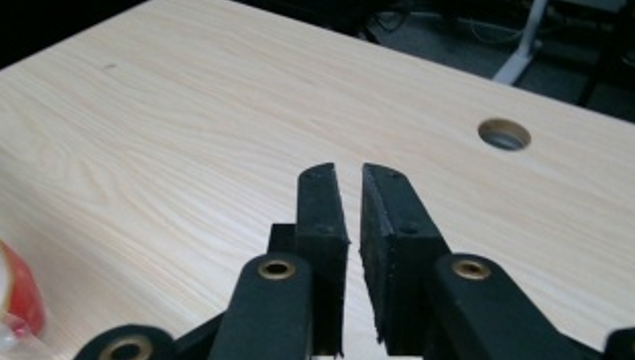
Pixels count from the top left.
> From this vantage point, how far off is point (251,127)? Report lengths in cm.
44.7
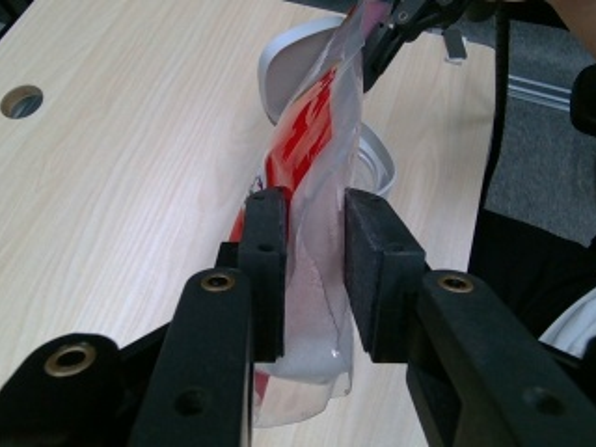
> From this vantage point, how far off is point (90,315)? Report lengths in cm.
35.7
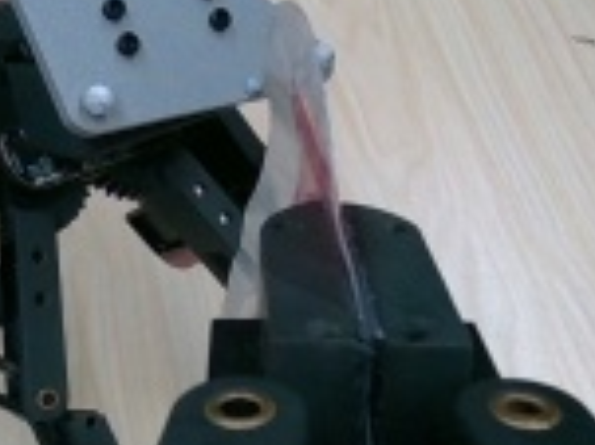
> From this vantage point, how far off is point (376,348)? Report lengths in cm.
8.3
